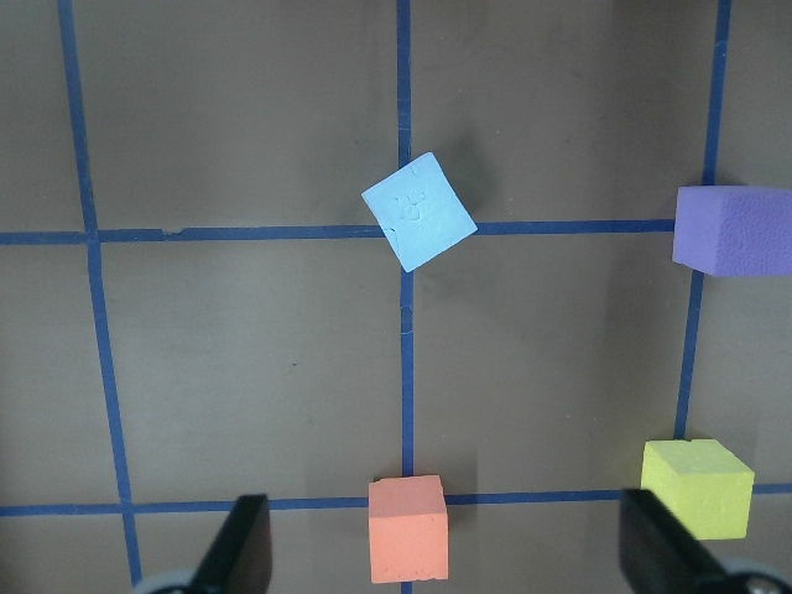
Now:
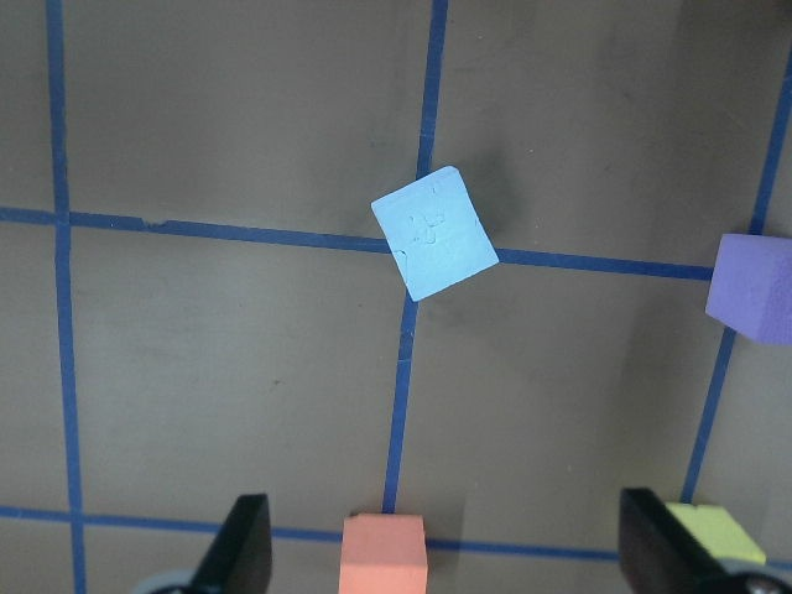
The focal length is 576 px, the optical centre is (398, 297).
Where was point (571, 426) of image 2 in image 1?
[564, 377]
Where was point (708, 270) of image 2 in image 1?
[670, 222]
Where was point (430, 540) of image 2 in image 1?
[448, 496]
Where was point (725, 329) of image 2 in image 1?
[693, 274]
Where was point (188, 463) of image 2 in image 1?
[223, 447]
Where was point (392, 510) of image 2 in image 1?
[411, 471]
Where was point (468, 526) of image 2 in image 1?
[482, 480]
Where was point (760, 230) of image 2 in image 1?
[712, 181]
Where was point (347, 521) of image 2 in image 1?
[371, 485]
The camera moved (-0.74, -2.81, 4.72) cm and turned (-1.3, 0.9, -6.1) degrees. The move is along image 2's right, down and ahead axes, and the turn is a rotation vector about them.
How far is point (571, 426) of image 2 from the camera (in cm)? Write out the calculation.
In image 1: (564, 377)
Lens distortion: small
Corrected for the turn = (564, 377) rotated by (1.3, -0.9, 6.1) degrees = (545, 380)
Shift in y = 380 − 426 = -46 px
Pixels from centre = 380 − 297 = 83 px
Depth = (focal length × move down − pixels from centre × move ahead) ÷ shift = (576 × (-2.81) − 83 × 4.72) ÷ (-46) = (-1618.56 − 391.76) ÷ (-46) = -2010.32 ÷ (-46) = 43.7 cm
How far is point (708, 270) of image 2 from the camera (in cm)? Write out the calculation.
In image 1: (670, 222)
Lens distortion: small
Corrected for the turn = (670, 222) rotated by (1.3, -0.9, 6.1) degrees = (667, 238)
Shift in x = 667 − 708 = -41 px
Pixels from centre = 667 − 398 = 269 px
Depth = (focal length × move right − pixels from centre × move ahead) ÷ shift = (576 × (-0.74) − 269 × 4.72) ÷ (-41) = (-426.24 − 1269.68) ÷ (-41) = -1695.92 ÷ (-41) = 41.4 cm
